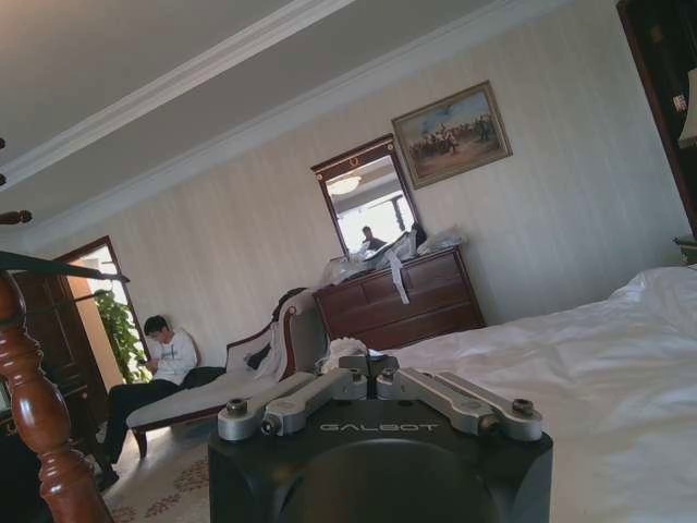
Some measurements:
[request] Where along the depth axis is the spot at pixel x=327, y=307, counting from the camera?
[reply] Approximately 11.0 ft.
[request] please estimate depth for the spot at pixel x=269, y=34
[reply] Approximately 8.9 ft.
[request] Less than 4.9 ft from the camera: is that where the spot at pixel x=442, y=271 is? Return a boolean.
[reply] False
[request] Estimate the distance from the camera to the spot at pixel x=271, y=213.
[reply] Approximately 12.9 ft.
